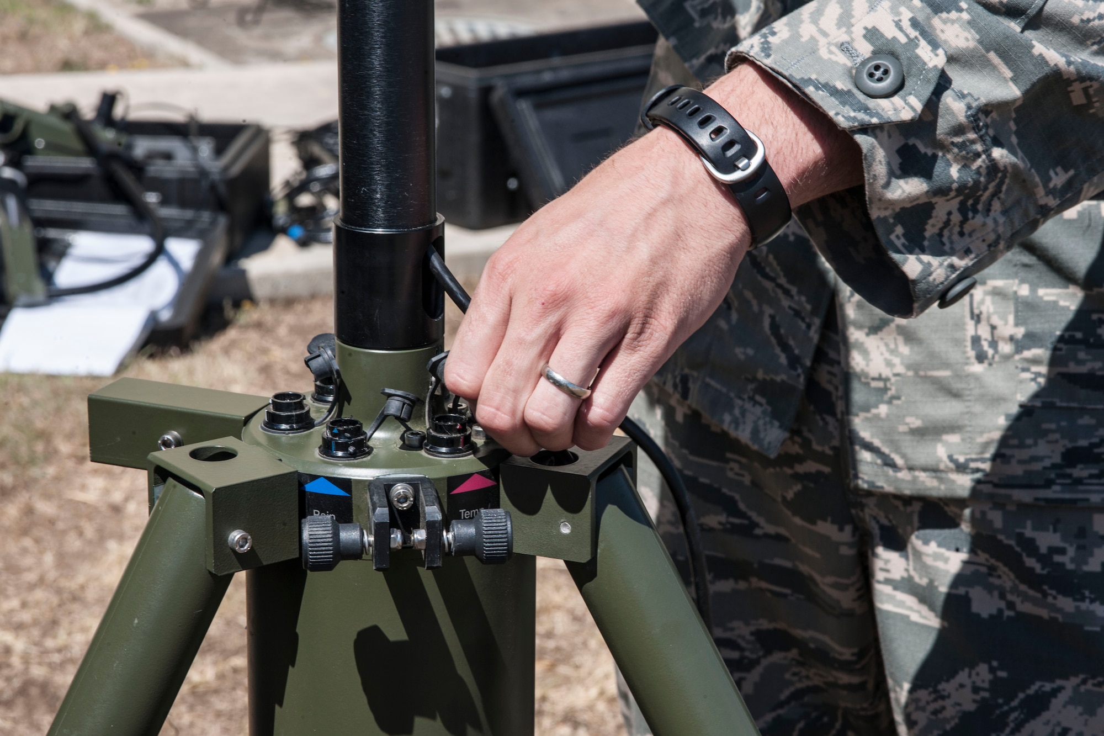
distance from camera to the wristwatch at 724,155 - 642 millimetres
the metal clamp bracket at 235,499 camera depth - 617 millimetres
depth of the surface at 868,363 - 890 millimetres
the surface at 852,30 observed depth - 674 millimetres
